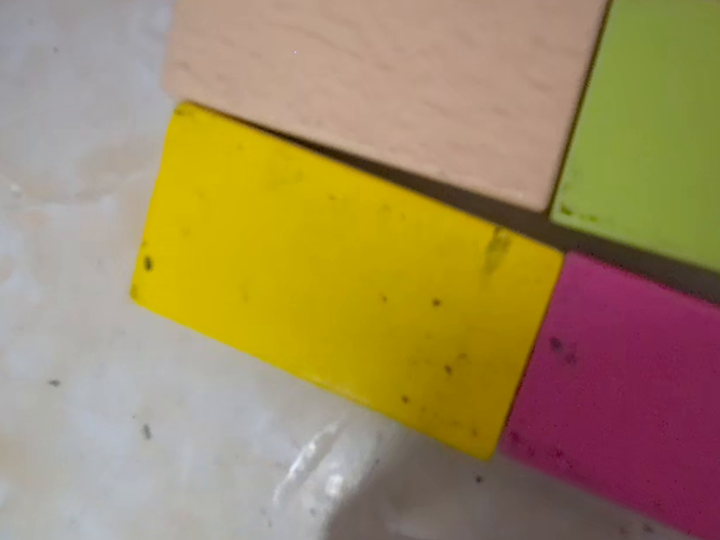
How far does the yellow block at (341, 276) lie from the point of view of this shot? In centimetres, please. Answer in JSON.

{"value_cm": 8.6}

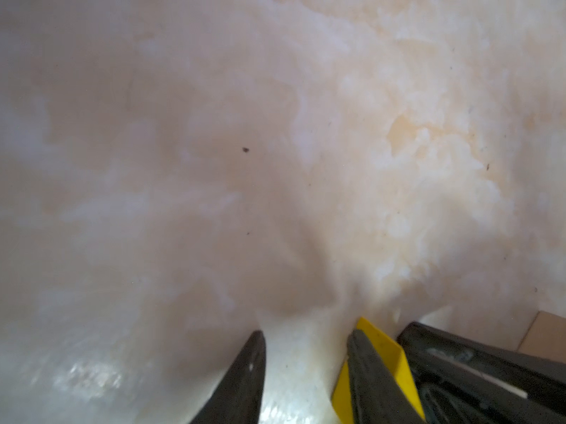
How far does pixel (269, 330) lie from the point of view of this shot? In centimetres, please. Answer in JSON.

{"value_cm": 10.1}

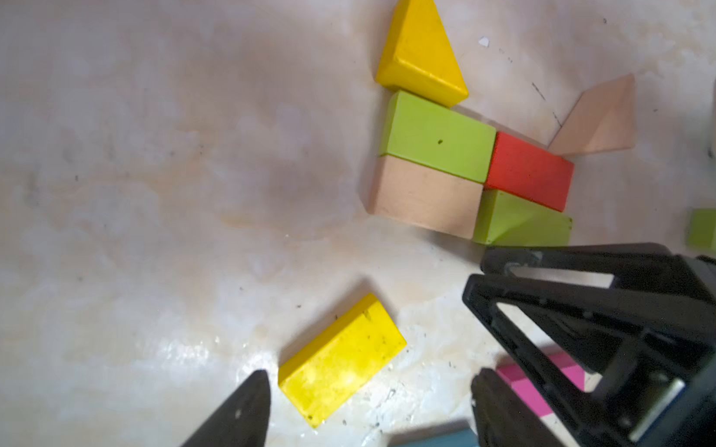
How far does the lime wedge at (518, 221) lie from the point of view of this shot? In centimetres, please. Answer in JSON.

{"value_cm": 16.6}

